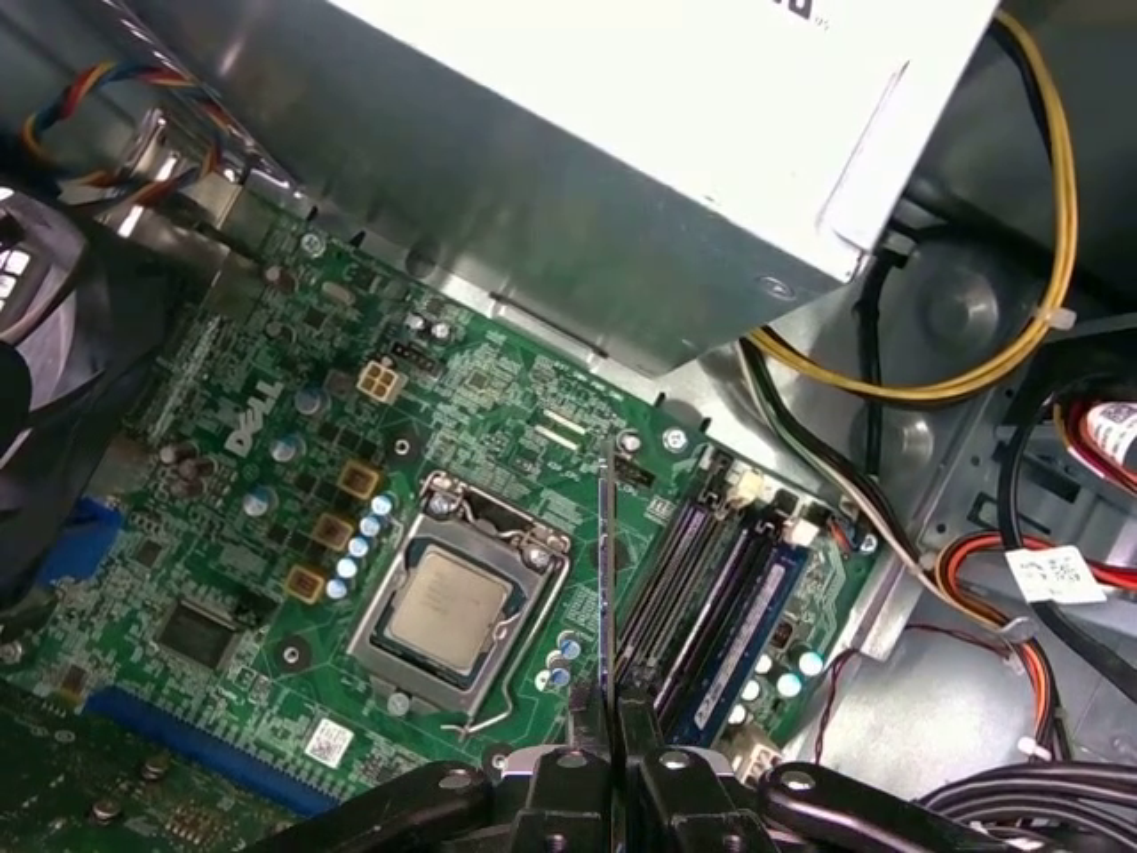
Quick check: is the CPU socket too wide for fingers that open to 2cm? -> Yep
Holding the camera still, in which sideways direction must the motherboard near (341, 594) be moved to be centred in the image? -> Right
